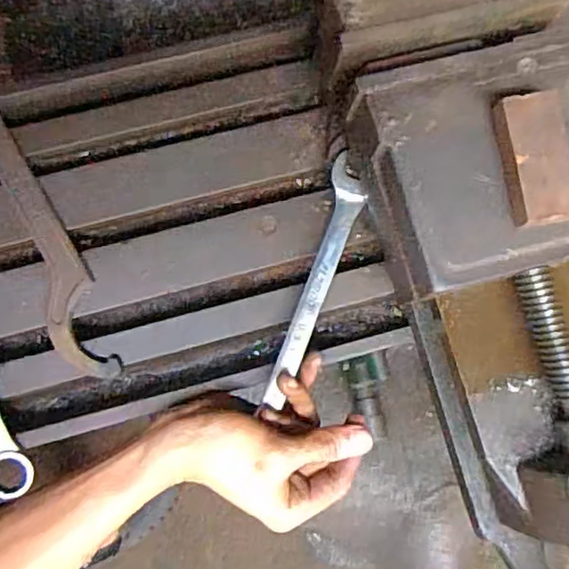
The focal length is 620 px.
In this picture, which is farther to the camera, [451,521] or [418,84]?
[451,521]

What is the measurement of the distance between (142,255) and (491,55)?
0.27 metres

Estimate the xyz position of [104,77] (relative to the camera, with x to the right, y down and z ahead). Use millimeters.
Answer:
(-138, -159, 460)

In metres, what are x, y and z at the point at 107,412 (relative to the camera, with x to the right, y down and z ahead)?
(-0.123, 0.089, 0.425)

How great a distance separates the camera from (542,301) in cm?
37.3

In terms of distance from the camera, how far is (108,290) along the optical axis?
0.43 m

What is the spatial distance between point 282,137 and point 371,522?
38.6 centimetres

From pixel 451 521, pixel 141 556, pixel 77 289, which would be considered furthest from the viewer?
pixel 141 556

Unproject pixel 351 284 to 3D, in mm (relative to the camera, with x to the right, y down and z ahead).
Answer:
(49, 0, 453)

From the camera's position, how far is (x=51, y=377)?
42.5 cm

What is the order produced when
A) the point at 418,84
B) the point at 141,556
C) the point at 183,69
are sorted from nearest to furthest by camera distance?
the point at 418,84
the point at 183,69
the point at 141,556

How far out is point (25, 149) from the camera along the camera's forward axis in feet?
1.47

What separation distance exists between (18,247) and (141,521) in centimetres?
98.2

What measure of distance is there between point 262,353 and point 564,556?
0.25 m

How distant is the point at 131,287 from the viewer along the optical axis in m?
0.44

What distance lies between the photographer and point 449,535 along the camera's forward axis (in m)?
0.62

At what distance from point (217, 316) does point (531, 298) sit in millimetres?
206

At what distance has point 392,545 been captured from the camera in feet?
2.03

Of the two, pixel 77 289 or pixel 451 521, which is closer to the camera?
pixel 77 289

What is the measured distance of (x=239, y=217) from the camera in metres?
0.45

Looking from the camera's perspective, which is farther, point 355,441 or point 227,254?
point 227,254

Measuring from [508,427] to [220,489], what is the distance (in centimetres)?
17.8

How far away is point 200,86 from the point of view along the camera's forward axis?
471 millimetres
